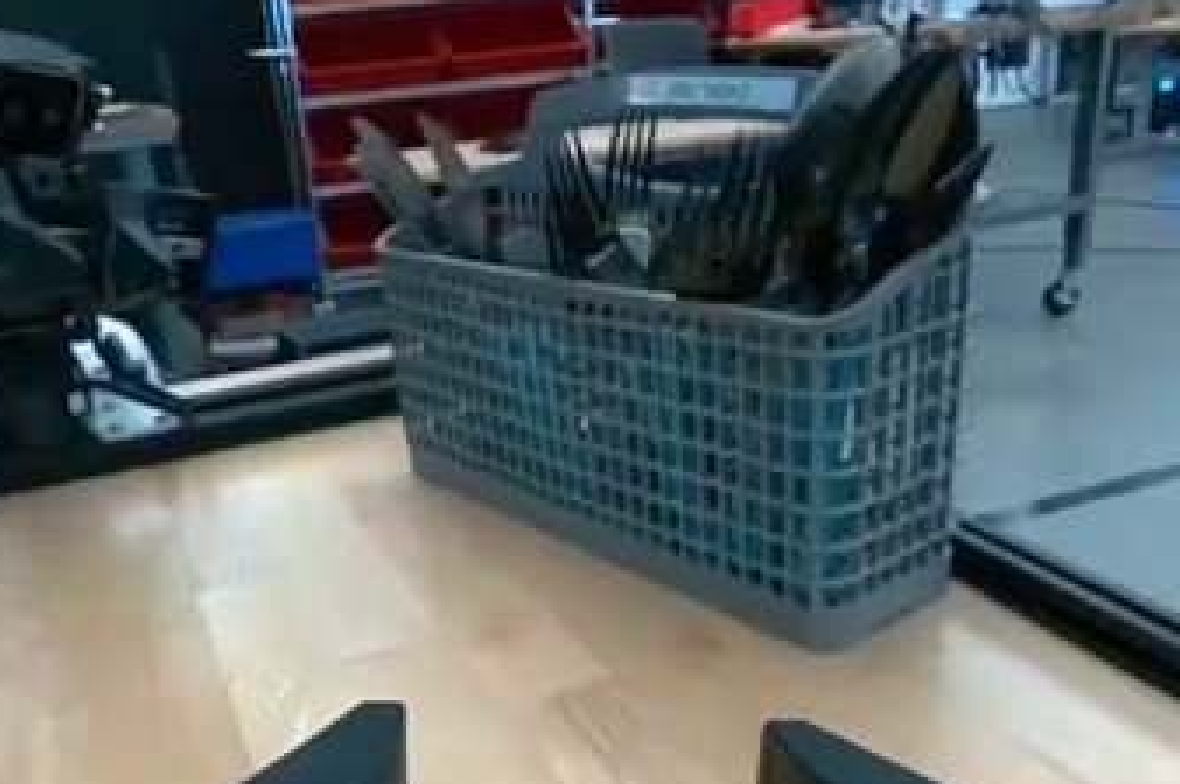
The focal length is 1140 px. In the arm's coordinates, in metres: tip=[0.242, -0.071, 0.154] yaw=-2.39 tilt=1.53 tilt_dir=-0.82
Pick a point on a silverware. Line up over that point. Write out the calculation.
Silverware: at (765, 183)
Where the gripper would land: below the picture
Gap right in the picture ≈ 0.090 m
Gap up in the picture ≈ 0.328 m
Picture right, in the arm's axes = (cos(yaw), sin(yaw)) = (cos(-2.39), sin(-2.39)) = (-0.731, -0.683)
Picture up, in the arm's axes = (-sin(yaw), cos(yaw)) = (0.683, -0.731)
Move = gap right × picture right + gap up × picture up = 0.090 × (-0.731, -0.683) + 0.328 × (0.683, -0.731) = (0.158, -0.301) m
Target = tip + move = (0.242, -0.071) + (0.158, -0.301) = (0.400, -0.372) m
Length of the move = √(0.158² + (-0.301)²) = 0.340 m
Lined up before the move (within 0.02 m)? 0.340 ≥ 0.02, so no
